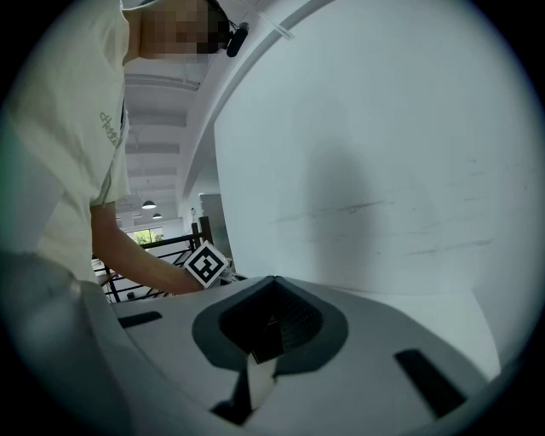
Q: Length of the straight line joining the surface at [352, 197] and the surface at [178, 139]? A rough figure will do.
A: 2.74 meters
Q: Guess how far the surface at [298, 117] is from the lens. A rough figure will do.
A: 0.34 meters
Q: The surface at [287, 219] is less than 1.1 meters from camera, true?
A: yes
Q: Which is the more faraway one, the surface at [246, 118] or the surface at [178, 139]?
A: the surface at [178, 139]
